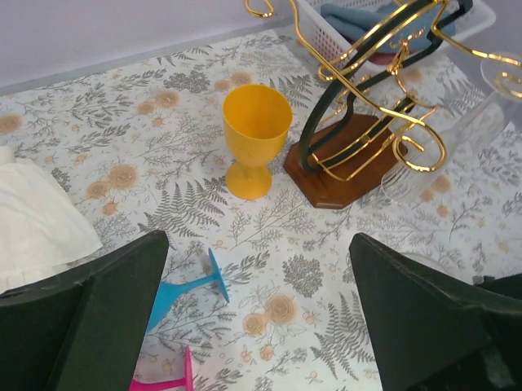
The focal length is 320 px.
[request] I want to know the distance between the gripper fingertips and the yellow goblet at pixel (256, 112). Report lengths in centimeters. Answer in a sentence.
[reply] The straight-line distance between the gripper tips and the yellow goblet at pixel (256, 112) is 29.7 cm.
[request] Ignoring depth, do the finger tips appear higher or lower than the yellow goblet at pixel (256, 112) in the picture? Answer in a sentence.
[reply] In the picture, the finger tips appear lower than the yellow goblet at pixel (256, 112).
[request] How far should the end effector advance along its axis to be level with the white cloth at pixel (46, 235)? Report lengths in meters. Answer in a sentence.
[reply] Measured along the approach axis, the fingertips are short of the white cloth at pixel (46, 235) by 0.152 m.
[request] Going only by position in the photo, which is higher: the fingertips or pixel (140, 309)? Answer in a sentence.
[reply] The fingertips are higher in the photo.
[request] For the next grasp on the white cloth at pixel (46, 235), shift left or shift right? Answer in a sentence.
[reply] To grasp the white cloth at pixel (46, 235), the jaws have to slide left.
